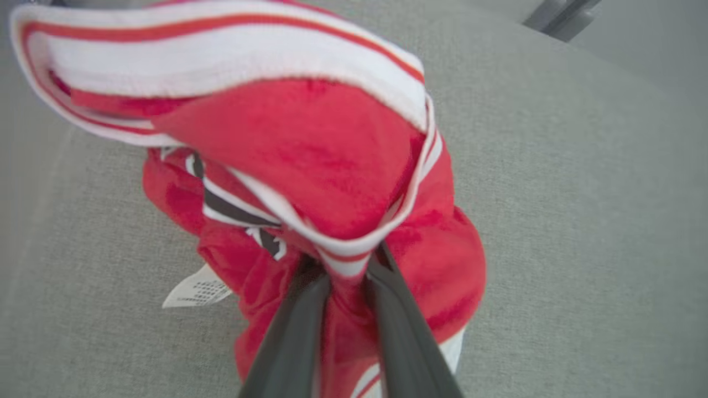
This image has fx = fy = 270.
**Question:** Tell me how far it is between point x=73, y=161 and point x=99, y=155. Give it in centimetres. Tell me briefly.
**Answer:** They're about 1.7 cm apart.

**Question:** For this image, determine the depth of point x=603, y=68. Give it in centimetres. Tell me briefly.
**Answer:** About 26.5 cm from the camera.

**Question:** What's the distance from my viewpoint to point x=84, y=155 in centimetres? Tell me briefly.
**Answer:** It's 15.8 cm away.

